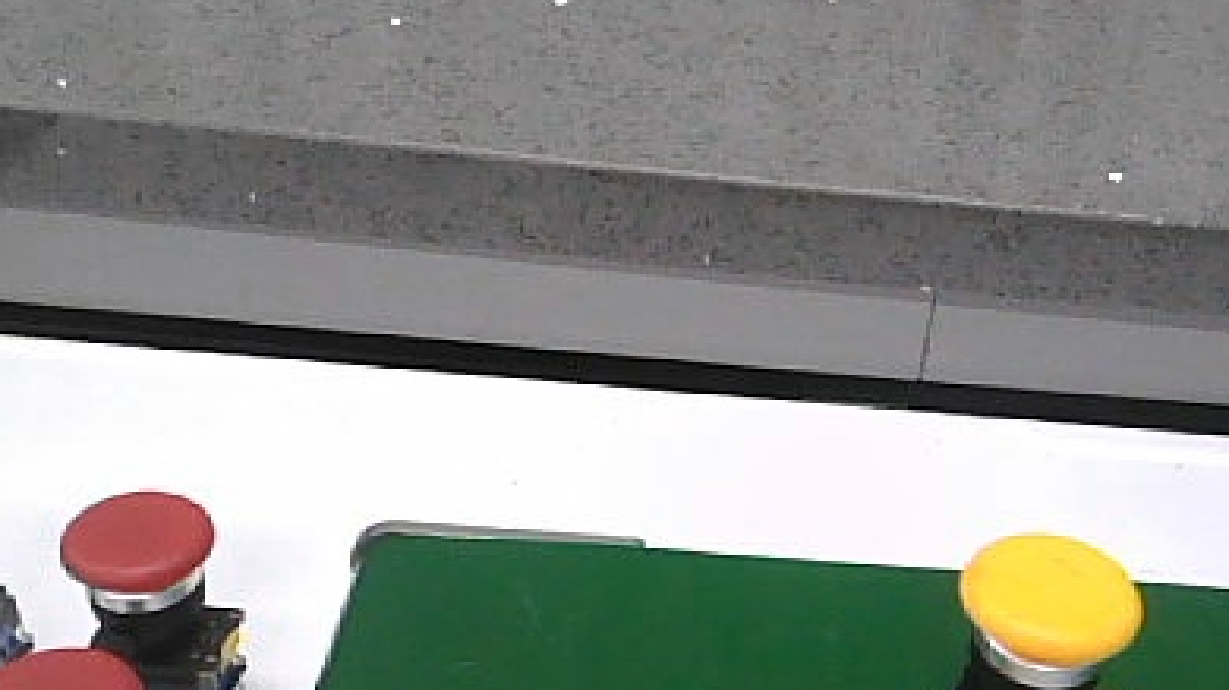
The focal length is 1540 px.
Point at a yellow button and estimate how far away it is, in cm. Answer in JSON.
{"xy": [1057, 600], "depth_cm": 32.2}
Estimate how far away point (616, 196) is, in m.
0.57
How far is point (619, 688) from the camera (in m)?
0.39
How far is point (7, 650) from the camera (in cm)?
44.1
